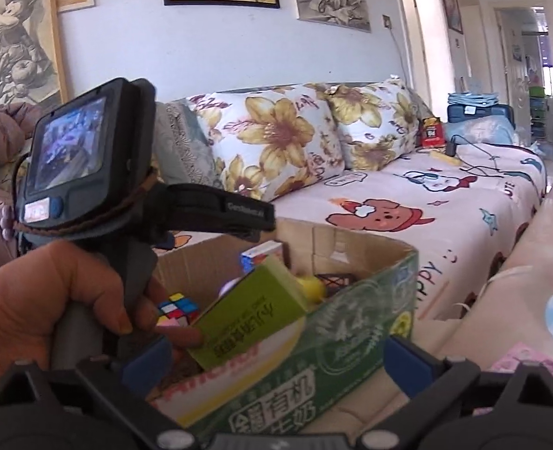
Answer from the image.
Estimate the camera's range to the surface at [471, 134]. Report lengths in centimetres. Looks like 157.2 cm.
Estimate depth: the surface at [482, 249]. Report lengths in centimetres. Roughly 70.6 cm.
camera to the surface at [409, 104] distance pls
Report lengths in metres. I'd say 1.448 m.
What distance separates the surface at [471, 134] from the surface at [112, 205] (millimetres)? It comes to 1851 mm.
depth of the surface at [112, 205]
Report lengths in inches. Approximately 5.8 in.
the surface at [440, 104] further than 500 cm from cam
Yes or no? No.
